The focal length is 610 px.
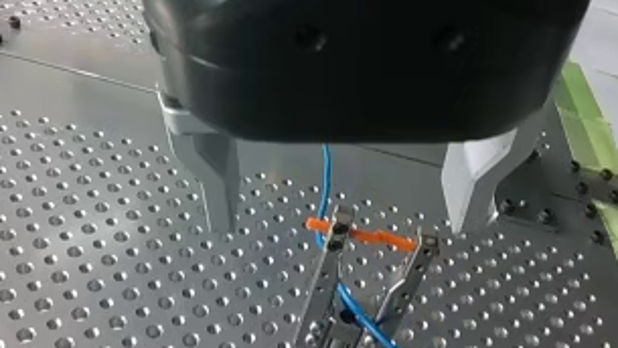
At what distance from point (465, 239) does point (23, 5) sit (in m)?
0.43

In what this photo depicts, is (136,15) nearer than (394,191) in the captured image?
No

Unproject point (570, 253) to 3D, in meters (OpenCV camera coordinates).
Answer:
(0.192, 0.059, 0.456)

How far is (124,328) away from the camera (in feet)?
1.07

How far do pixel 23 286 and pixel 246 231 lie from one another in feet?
0.45

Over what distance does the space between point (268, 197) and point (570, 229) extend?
0.24 meters

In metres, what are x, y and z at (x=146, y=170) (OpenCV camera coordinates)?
(-0.112, -0.002, 0.424)

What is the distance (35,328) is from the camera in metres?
0.31

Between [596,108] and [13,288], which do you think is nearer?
[13,288]

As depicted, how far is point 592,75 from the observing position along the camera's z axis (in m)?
0.71

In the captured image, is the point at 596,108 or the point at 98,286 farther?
the point at 596,108

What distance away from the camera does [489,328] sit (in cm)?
38.1

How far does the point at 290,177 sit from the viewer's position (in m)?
0.45

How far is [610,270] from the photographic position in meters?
0.45

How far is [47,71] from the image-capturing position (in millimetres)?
487

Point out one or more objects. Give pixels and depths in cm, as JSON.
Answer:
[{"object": "fork clip", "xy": [321, 290], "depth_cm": 19.8}]

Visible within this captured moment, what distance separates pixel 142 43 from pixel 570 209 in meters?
0.39

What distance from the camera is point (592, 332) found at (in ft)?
1.31
